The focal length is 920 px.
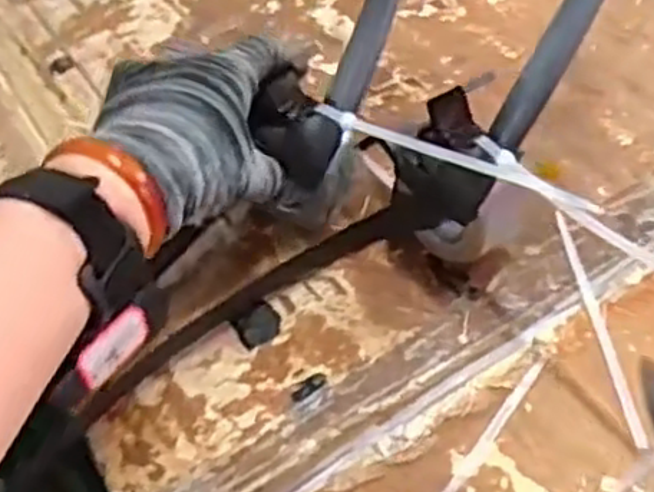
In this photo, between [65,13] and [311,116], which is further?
[65,13]

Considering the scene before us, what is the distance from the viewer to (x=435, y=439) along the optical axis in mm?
440

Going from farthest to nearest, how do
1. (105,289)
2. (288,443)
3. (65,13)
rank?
(65,13) > (288,443) > (105,289)

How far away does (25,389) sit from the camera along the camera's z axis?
0.350m

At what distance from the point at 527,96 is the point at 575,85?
5.90 inches

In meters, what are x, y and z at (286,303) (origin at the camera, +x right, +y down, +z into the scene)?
(-0.020, 0.030, 0.498)

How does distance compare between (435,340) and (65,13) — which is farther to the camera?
(65,13)

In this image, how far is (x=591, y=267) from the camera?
1.590 feet

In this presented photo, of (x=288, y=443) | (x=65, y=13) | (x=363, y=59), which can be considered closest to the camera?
(x=288, y=443)

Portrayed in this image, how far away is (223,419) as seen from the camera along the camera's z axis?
0.456 meters

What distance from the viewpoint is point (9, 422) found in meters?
0.347

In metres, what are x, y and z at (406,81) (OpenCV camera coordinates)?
(0.053, -0.110, 0.605)

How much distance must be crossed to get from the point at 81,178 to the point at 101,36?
1.080 feet

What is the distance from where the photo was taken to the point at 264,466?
17.24 inches

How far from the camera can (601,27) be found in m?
0.616

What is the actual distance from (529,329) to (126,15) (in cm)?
40.0

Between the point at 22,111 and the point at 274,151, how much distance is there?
0.794 feet

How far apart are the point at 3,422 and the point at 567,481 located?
0.776 feet

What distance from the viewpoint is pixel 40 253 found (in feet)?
1.152

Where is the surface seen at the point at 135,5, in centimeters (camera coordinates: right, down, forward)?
(-14.1, -18.1, 70.4)

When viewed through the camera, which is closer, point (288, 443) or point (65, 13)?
point (288, 443)

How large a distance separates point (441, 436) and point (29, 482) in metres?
0.634

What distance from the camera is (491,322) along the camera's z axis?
471 millimetres
